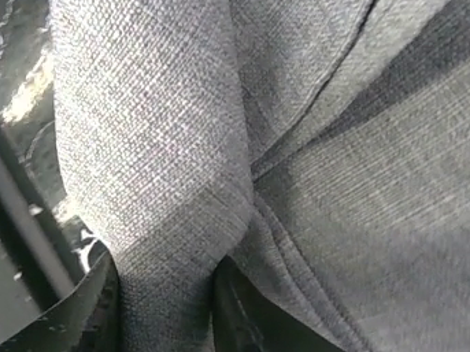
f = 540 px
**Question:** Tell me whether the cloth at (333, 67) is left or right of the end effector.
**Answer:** Right

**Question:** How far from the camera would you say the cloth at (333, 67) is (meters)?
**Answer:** 0.107 m

